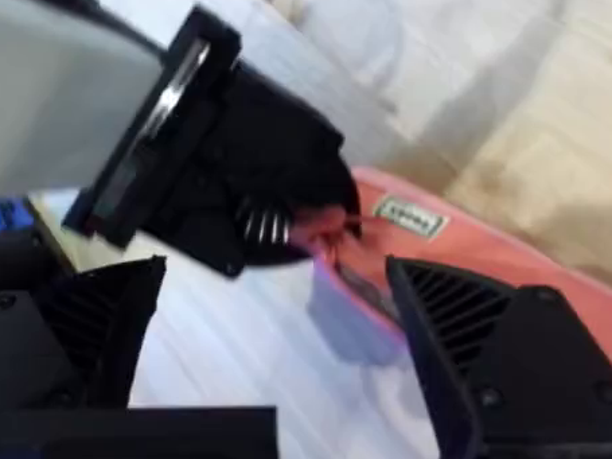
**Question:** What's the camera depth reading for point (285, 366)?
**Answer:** approximately 34.9 centimetres

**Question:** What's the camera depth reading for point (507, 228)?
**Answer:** approximately 28.4 centimetres

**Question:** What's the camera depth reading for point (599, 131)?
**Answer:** approximately 26.4 centimetres

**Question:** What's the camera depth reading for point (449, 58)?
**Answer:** approximately 29.5 centimetres

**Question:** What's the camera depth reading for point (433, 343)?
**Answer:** approximately 13.7 centimetres

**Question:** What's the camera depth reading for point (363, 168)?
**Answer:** approximately 31.2 centimetres

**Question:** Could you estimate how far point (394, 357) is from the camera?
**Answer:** approximately 31.4 centimetres

